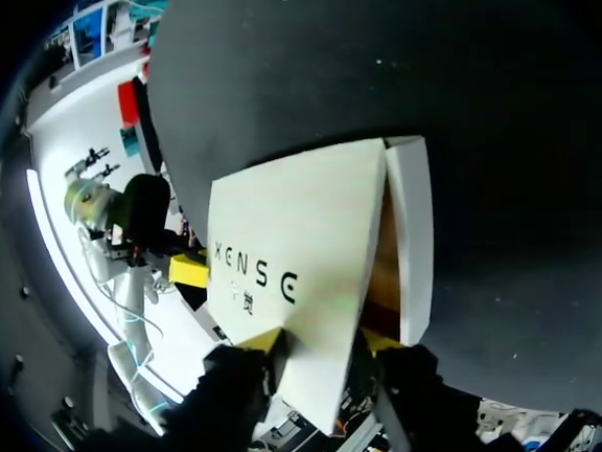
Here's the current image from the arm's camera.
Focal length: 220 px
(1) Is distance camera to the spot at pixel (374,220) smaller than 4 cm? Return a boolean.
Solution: false
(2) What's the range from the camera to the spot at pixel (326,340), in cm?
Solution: 8.8 cm
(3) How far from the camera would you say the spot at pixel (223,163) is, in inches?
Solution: 10.9 in
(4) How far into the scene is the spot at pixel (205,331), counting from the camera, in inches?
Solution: 120.7 in
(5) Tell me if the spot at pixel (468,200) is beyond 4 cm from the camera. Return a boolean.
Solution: true
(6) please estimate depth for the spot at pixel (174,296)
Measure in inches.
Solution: 111.7 in
